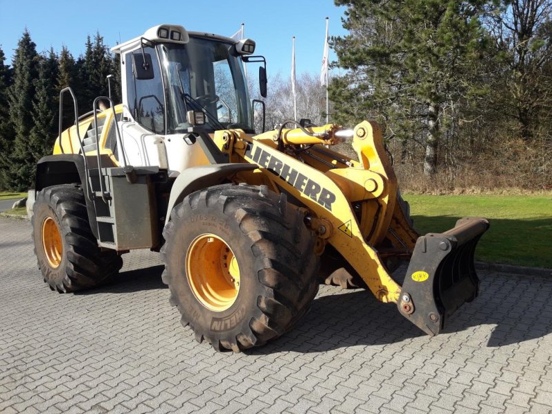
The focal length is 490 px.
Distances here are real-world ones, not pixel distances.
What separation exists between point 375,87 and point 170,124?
16.9 meters

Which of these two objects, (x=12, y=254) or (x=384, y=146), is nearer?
(x=384, y=146)

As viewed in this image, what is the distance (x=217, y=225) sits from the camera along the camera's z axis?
4.20 metres

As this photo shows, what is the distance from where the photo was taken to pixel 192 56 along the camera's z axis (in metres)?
5.40

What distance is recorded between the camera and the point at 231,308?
13.7ft

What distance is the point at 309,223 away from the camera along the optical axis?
4547mm

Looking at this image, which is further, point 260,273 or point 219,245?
point 219,245

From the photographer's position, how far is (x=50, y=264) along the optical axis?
6.60m

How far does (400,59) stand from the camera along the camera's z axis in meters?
20.1

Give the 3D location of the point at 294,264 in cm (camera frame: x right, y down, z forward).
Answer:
(15, 47, 393)

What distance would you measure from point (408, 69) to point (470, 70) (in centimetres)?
237

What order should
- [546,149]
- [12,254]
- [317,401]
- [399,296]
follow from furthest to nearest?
[546,149] → [12,254] → [399,296] → [317,401]

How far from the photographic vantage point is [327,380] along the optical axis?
3.70 meters

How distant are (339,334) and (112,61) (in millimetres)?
29587

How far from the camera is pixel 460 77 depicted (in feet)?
61.9

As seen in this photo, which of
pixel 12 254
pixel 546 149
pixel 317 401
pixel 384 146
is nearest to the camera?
pixel 317 401

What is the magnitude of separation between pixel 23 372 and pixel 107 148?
10.0ft

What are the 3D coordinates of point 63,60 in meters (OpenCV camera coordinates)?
(-13.03, -8.98, 29.84)

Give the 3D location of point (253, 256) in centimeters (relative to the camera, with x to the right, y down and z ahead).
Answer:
(-18, 40, 396)

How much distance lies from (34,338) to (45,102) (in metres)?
28.8

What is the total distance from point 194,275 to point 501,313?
3.19 m

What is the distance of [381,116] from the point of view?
20294 millimetres
